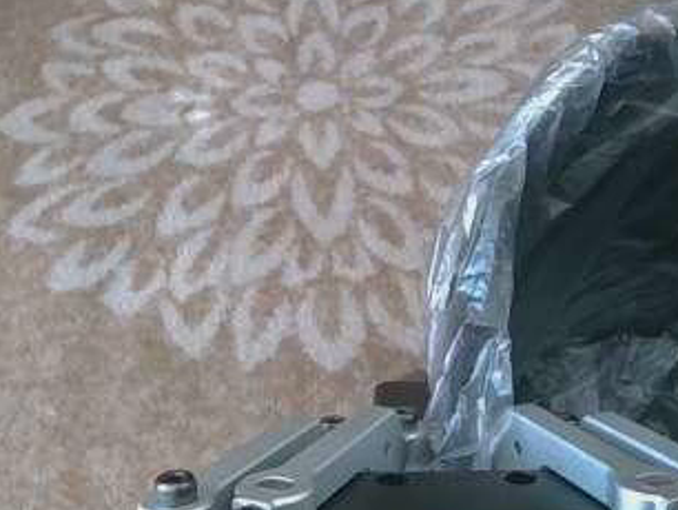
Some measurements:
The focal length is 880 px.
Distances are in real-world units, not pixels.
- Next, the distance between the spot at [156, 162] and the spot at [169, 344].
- 5.7 in
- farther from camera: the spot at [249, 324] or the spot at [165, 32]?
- the spot at [165, 32]
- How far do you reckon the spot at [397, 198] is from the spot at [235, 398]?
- 6.8 in
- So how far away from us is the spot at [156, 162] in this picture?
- 24.4 in
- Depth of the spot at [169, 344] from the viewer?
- 21.2 in
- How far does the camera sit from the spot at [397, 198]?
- 23.4 in
